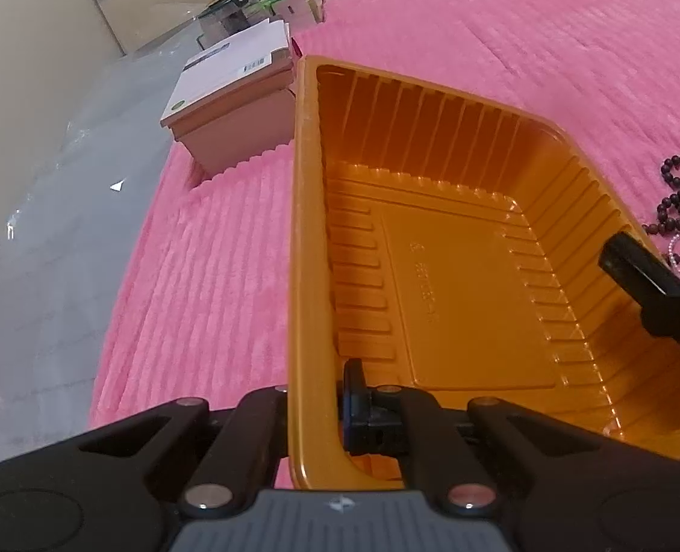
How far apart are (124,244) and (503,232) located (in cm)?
45.4

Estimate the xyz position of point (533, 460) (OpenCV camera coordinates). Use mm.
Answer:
(32, 31, 64)

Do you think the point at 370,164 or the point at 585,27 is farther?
the point at 585,27

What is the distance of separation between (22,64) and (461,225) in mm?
1441

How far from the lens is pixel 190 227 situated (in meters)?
0.471

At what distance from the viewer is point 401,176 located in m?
0.282

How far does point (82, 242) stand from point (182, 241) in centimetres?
24.2

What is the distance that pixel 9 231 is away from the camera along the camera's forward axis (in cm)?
78.8

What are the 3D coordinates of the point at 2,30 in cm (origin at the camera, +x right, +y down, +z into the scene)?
(-105.2, -74.9, 90.4)

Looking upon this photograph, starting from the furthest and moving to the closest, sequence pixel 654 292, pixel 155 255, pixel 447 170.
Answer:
pixel 155 255 > pixel 447 170 > pixel 654 292

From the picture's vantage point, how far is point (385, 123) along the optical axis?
0.262 meters

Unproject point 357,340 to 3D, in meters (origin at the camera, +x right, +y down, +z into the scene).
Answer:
(0.008, 0.028, 0.193)

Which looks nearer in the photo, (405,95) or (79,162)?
(405,95)

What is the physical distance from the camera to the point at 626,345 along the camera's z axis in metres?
0.201

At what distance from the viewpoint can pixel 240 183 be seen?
487 millimetres

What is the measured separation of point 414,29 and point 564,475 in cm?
70.7

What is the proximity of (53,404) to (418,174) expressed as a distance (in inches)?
16.60

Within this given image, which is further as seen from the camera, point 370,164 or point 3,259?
point 3,259

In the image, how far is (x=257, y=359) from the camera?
12.61 inches

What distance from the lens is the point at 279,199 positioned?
1.444ft

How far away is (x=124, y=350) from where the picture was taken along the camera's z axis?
38.2 centimetres

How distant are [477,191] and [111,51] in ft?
6.153

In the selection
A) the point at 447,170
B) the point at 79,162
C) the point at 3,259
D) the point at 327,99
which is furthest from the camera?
the point at 79,162
